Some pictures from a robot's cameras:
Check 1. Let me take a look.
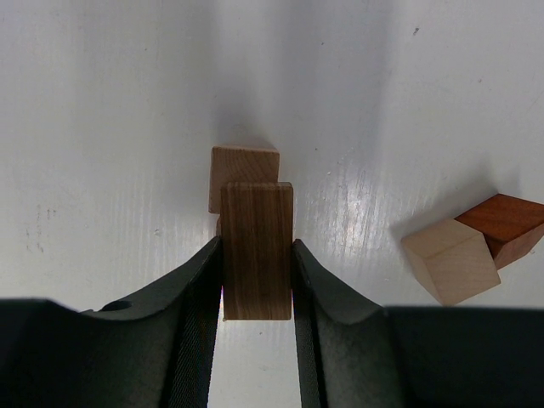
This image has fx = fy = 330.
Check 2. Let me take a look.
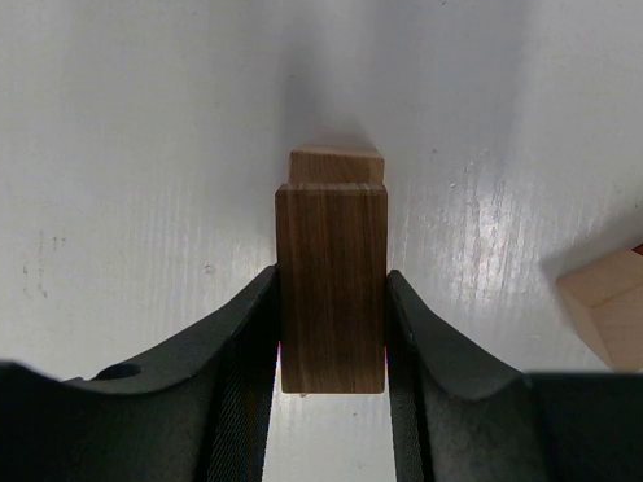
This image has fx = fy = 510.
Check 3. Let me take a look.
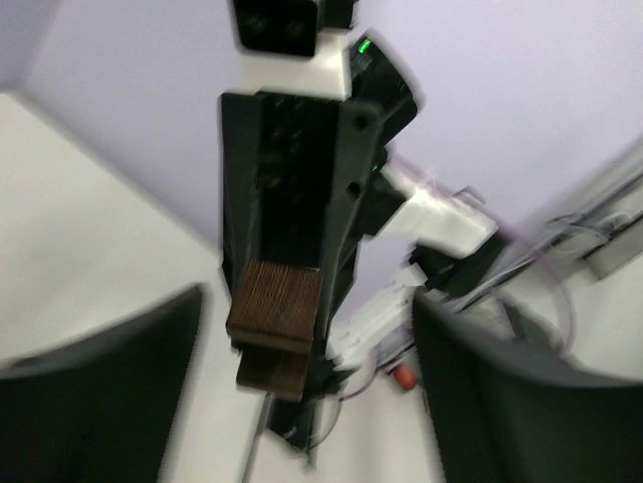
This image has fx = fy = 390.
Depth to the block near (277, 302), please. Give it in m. 0.143 m
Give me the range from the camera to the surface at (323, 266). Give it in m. 0.185 m
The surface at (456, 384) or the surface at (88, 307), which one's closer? The surface at (456, 384)
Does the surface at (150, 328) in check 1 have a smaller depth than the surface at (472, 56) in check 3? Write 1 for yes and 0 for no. 1
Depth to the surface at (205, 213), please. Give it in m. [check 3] 0.874 m
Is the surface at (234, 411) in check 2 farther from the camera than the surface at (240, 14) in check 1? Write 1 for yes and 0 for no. 0
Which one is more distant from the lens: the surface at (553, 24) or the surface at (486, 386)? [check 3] The surface at (553, 24)
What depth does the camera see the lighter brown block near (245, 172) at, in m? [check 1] 0.142 m
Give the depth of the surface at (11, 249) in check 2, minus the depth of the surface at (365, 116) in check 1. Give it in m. 0.033 m
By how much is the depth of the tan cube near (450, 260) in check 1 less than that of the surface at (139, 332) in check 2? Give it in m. 0.051 m
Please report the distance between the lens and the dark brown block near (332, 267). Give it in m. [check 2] 0.138 m
